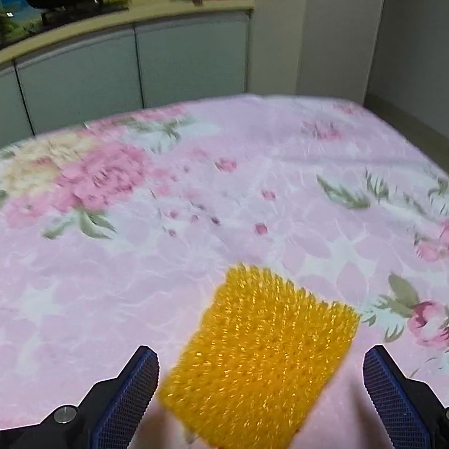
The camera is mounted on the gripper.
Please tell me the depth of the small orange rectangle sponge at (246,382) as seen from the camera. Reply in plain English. Looks like 12.2 cm.
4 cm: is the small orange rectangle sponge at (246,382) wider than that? Yes
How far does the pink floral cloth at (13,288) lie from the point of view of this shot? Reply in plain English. I'd say 15.6 cm.
